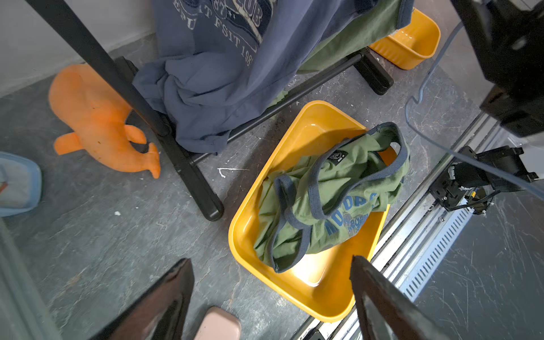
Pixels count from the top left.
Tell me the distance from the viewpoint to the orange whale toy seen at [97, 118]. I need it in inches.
The camera is 13.2 in from the orange whale toy seen at [97, 118].
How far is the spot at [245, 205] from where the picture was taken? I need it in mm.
Maybe 339 mm.
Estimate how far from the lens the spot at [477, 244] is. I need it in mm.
The spot at [477, 244] sits about 465 mm away.
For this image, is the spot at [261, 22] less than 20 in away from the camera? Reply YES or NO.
YES.
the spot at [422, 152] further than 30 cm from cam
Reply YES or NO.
YES.
